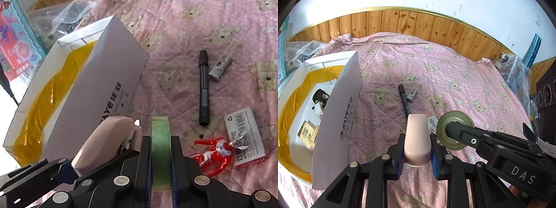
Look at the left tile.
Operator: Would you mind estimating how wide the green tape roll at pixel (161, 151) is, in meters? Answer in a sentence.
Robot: From the image, the width of the green tape roll at pixel (161, 151) is estimated at 0.011 m.
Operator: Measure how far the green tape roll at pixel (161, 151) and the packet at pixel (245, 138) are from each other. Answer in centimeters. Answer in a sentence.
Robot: The segment joining the green tape roll at pixel (161, 151) and the packet at pixel (245, 138) has a length of 15.2 cm.
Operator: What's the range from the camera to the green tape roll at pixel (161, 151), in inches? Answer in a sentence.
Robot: In camera coordinates, the green tape roll at pixel (161, 151) has a depth of 4.0 in.
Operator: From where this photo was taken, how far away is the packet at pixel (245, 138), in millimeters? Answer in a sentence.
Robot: The packet at pixel (245, 138) is at a depth of 212 mm.
